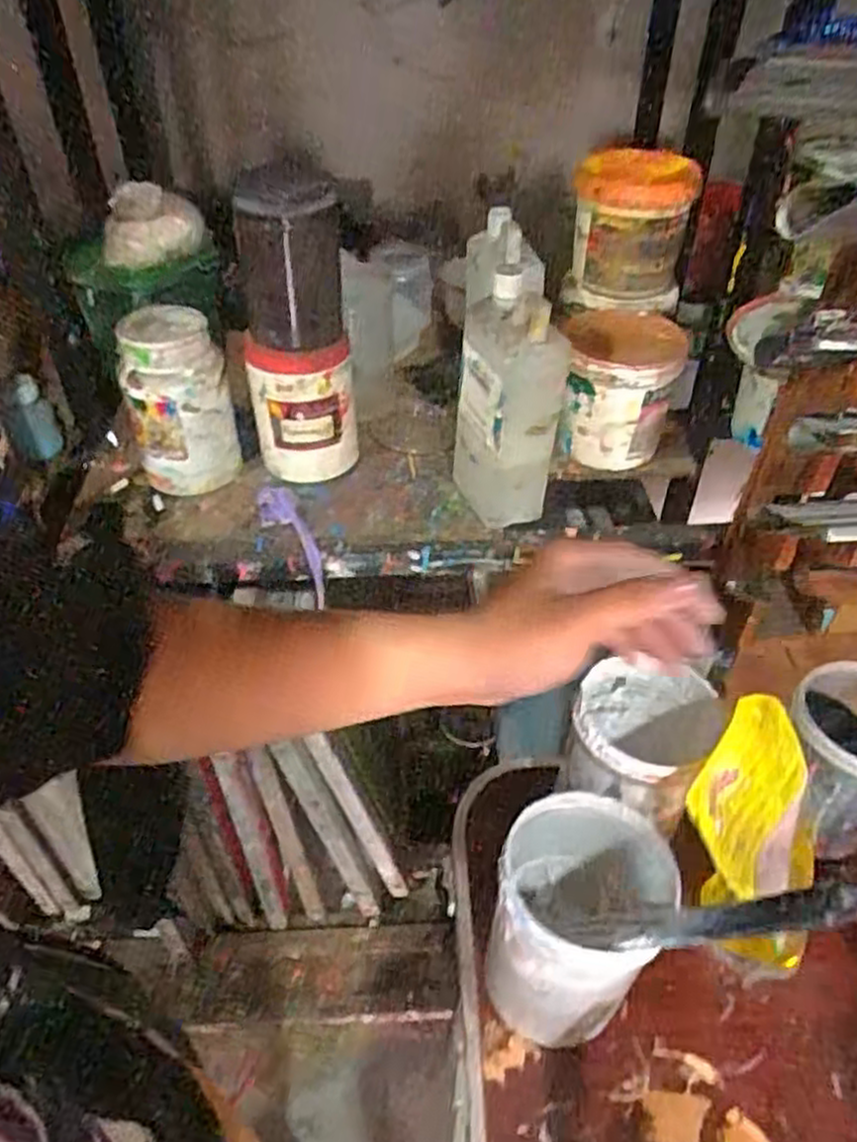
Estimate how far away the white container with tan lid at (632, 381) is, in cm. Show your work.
Edges: (618, 310), (618, 473)
Physical span ≈ 17.3 cm
Span in the image = 473 − 310 = 163 px
Focal length ≈ 770 px
Depth = focal length × physical span ÷ span in the image = 770 × 17.3 ÷ 163 = 81.7 cm
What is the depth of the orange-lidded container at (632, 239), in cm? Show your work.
Edges: (632, 145), (632, 310)
Physical span ≈ 17.8 cm
Span in the image = 310 − 145 = 165 px
Depth = focal length × physical span ÷ span in the image = 770 × 17.8 ÷ 165 = 83.1 cm
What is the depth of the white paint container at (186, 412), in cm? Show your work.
Edges: (159, 304), (195, 496)
Physical span ≈ 19.2 cm
Span in the image = √((195 − 159)² + (496 − 304)²) = 195 px
Depth = focal length × physical span ÷ span in the image = 770 × 19.2 ÷ 195 = 75.8 cm
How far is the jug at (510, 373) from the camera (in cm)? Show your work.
Edges: (516, 223), (492, 529)
Physical span ≈ 28.8 cm
Span in the image = √((516 − 492)² + (529 − 223)²) = 307 px
Depth = focal length × physical span ÷ span in the image = 770 × 28.8 ÷ 307 = 72.2 cm
